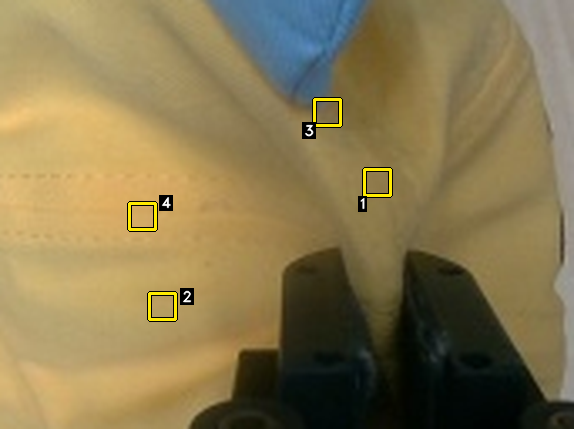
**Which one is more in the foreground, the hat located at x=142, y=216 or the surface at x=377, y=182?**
the surface at x=377, y=182

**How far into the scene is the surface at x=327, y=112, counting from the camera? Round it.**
approximately 10 cm

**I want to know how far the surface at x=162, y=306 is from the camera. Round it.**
approximately 13 cm

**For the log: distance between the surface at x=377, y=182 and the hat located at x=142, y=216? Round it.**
approximately 4 cm

